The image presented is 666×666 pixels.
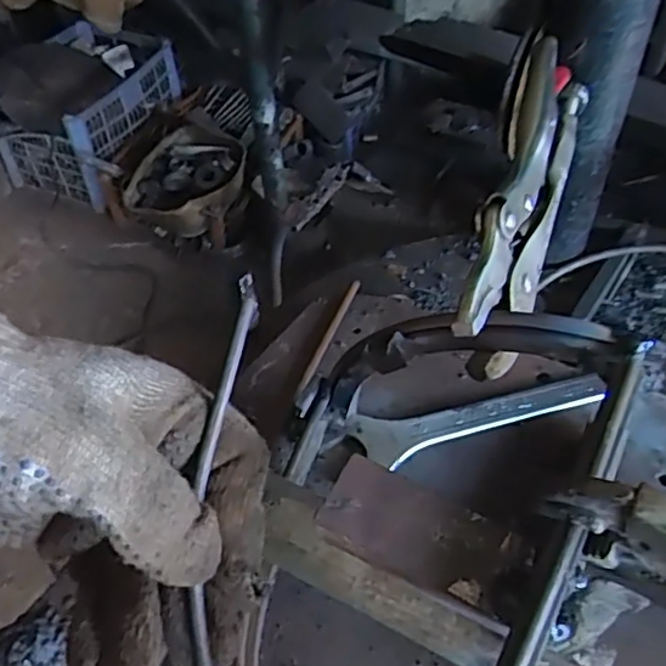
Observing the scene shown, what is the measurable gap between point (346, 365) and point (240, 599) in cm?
11.8

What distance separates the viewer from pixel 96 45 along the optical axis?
76.95 inches

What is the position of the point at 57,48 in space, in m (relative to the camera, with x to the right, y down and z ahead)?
(-0.738, -0.765, 1.889)

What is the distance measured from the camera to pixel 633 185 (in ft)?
1.93

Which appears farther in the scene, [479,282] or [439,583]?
[479,282]

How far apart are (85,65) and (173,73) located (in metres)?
0.23

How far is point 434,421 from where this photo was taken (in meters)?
0.36

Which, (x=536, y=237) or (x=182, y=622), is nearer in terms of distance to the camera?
(x=182, y=622)

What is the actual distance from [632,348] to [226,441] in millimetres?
144

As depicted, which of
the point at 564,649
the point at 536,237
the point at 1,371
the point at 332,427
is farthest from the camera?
the point at 332,427

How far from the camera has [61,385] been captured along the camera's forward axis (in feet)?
0.74

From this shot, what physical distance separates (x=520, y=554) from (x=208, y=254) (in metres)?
1.57

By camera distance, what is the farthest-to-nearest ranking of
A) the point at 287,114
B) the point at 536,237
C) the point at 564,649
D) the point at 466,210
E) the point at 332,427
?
the point at 287,114
the point at 466,210
the point at 332,427
the point at 536,237
the point at 564,649

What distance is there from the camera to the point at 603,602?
8.06 inches

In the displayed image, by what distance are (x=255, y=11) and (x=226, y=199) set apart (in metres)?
0.50

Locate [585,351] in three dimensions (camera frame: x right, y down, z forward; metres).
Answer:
(0.088, 0.007, 0.246)

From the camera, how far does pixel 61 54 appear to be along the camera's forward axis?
1.92 metres

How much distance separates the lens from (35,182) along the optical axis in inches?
72.35

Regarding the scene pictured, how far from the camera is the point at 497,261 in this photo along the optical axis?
0.28 meters

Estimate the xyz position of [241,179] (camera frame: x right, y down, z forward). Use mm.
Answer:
(-213, -358, 1639)

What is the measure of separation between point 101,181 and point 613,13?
154.8 cm

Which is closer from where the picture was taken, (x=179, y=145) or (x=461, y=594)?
(x=461, y=594)

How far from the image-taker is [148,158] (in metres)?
1.70
